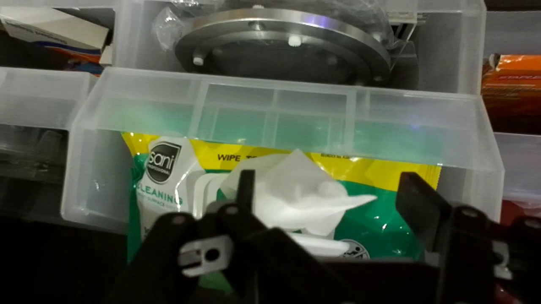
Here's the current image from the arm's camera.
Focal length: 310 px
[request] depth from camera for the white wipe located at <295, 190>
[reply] About 176 millimeters
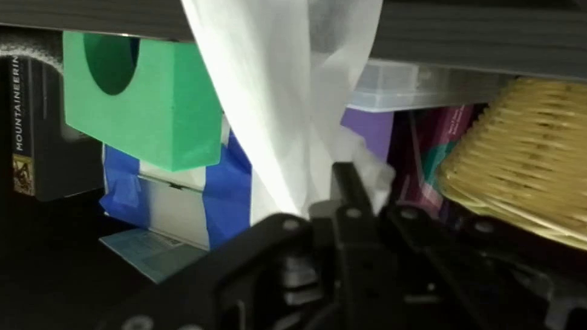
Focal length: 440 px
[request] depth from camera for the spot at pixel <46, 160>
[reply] About 564 millimeters
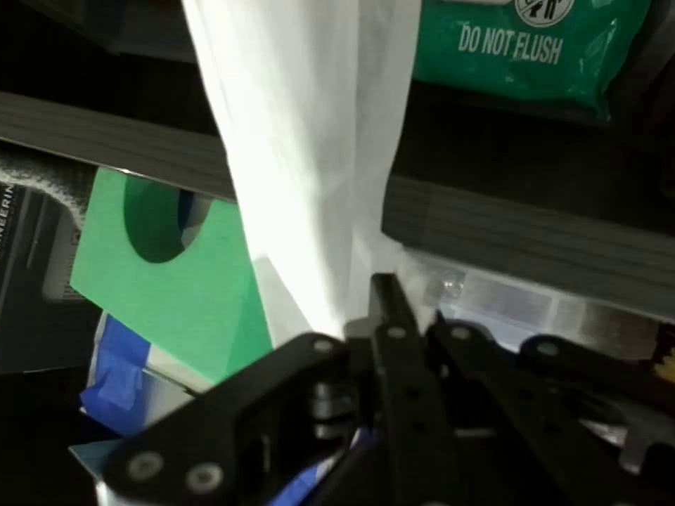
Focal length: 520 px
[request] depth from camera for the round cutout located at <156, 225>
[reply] About 284 millimeters
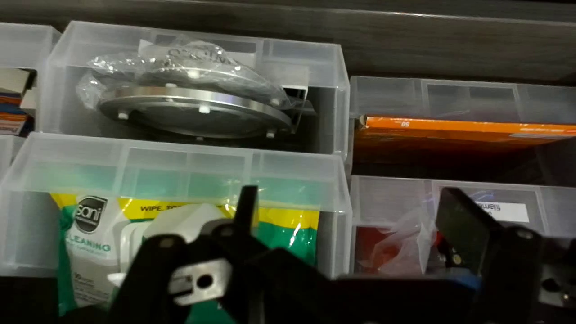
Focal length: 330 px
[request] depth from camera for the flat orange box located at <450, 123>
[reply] About 329 millimeters
